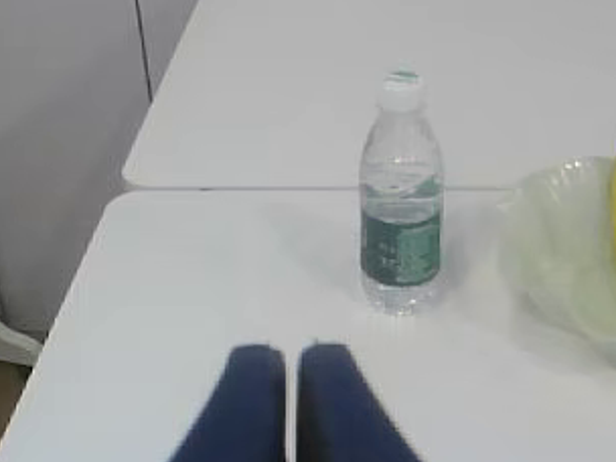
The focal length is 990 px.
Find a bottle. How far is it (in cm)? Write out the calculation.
Position in the image: (402, 173)
Opposite edges: (361, 192), (442, 192)
Apparent span = 442 - 361 = 81 px
True span ≈ 5.4 cm
Depth = focal length · true span / apparent span = 990 · 5.4 / 81 = 66.0 cm
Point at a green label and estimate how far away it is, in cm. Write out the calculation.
Position in the image: (398, 250)
Opposite edges: (361, 249), (438, 249)
Apparent span = 438 - 361 = 77 px
True span ≈ 5.3 cm
Depth = focal length · true span / apparent span = 990 · 5.3 / 77 = 68.1 cm
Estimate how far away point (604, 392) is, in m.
0.64
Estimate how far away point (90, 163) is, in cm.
160.0
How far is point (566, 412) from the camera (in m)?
0.62
